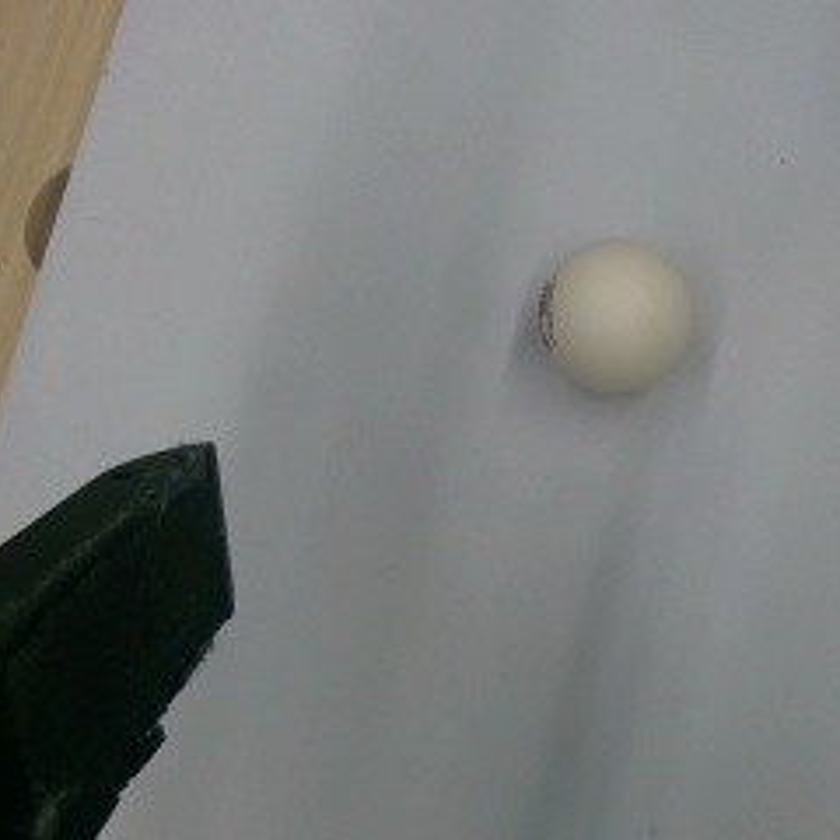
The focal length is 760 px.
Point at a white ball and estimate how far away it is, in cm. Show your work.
Pixel: (617, 299)
Opposite edges: (540, 316), (691, 316)
Span in pixels = 691 − 540 = 151 px
Physical span ≈ 3.8 cm
Distance from the camera = focal length × physical span ÷ span in pixels = 760 × 3.8 ÷ 151 = 19.1 cm
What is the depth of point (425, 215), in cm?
24.3
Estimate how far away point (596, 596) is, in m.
0.213
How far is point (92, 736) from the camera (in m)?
0.064
